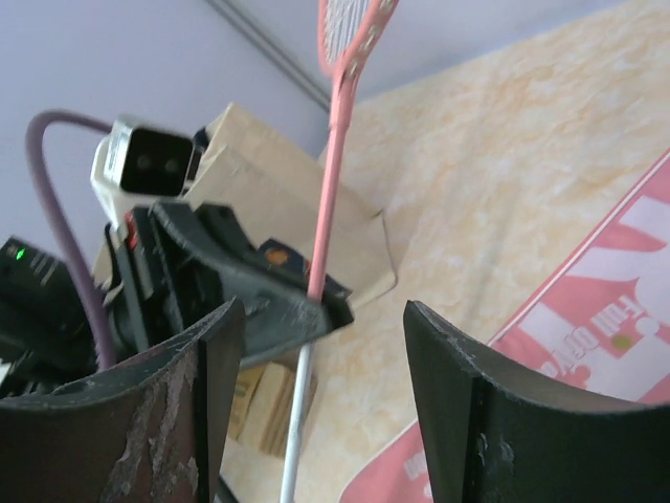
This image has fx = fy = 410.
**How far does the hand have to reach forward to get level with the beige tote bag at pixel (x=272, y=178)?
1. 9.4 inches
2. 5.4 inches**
1

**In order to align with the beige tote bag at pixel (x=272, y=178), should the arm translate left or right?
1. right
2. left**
2

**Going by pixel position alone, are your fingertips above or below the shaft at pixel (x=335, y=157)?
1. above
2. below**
2

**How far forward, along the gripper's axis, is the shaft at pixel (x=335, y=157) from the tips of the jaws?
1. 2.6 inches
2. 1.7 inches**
1

